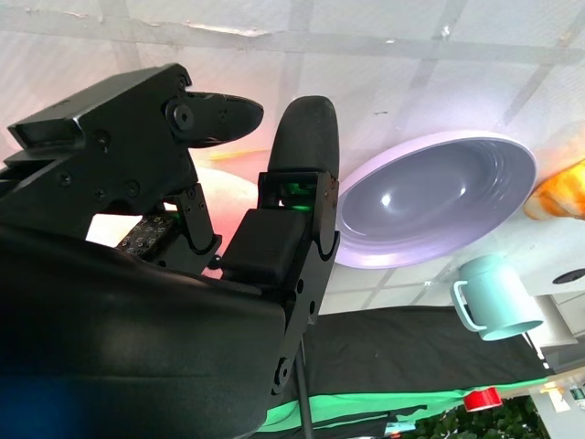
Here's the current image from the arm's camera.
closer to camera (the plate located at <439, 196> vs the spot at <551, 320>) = plate located at <439, 196>
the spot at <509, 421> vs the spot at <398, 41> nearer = spot at <398, 41>
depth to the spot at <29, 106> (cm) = 20.0
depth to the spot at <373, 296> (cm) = 54.5
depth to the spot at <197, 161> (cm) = 25.9
